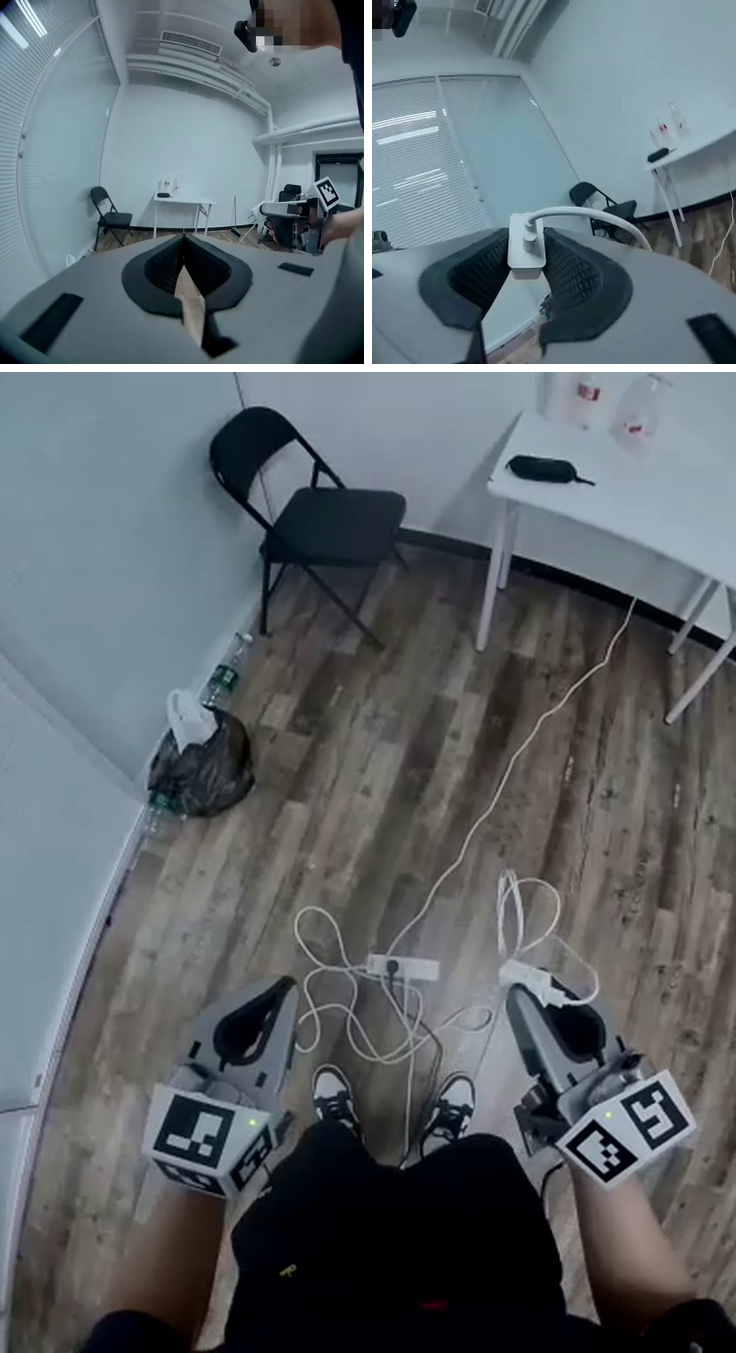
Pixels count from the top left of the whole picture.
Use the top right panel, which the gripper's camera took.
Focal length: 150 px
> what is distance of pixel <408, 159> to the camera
It's 83.0 centimeters away.
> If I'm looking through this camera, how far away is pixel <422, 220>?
83.6 centimeters, roughly.
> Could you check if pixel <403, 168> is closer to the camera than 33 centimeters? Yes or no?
no
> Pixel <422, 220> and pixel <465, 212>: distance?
That's roughly 32.1 centimeters.
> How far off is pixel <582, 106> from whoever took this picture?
Estimated at 167.5 centimeters.
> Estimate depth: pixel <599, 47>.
About 122.9 centimeters.
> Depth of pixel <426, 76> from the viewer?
The camera is 94.9 centimeters from pixel <426, 76>.
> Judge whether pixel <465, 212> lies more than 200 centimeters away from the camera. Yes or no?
no
